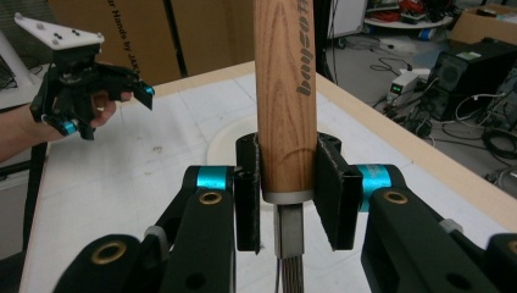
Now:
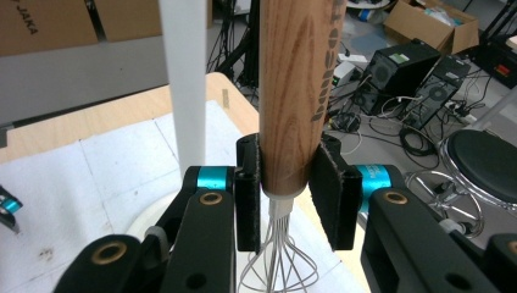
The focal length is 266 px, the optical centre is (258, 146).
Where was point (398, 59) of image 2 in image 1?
[467, 56]
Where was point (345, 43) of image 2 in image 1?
[407, 60]
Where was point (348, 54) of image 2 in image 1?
[410, 68]
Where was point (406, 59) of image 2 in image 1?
[477, 55]
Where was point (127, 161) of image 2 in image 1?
[214, 102]
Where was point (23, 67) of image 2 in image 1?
hidden
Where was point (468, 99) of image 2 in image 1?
out of view
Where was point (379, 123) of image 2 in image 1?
[455, 128]
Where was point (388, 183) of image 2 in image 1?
on the gripper
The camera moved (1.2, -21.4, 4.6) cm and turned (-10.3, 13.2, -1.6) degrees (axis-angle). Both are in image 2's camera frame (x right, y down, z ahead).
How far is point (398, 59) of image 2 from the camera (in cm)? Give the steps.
Match in image 1: (467, 56)
Lens distortion: small
With the camera's turn undone = (467, 56) rotated by (10.3, -13.2, 1.6) degrees = (395, 21)
Disparity in y = 21 − 59 = -38 px
Pixels from centre = 21 − 146 = -125 px
Depth = (focal length × move down − pixels from centre × move ahead) / disparity = (266 × (-21.4) − (-125) × 4.6) / (-38) = (-5692.4 − (-575)) / (-38) = -5117.4 / (-38) = 134.7 cm
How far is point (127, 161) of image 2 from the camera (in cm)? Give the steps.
Match in image 1: (214, 102)
Lens distortion: small
With the camera's turn undone = (214, 102) rotated by (10.3, -13.2, 1.6) degrees = (145, 43)
Disparity in y = 43 − 161 = -118 px
Pixels from centre = 43 − 146 = -103 px
Depth = (focal length × move down − pixels from centre × move ahead) / disparity = (266 × (-21.4) − (-103) × 4.6) / (-118) = (-5692.4 − (-473.8)) / (-118) = -5218.6 / (-118) = 44.2 cm
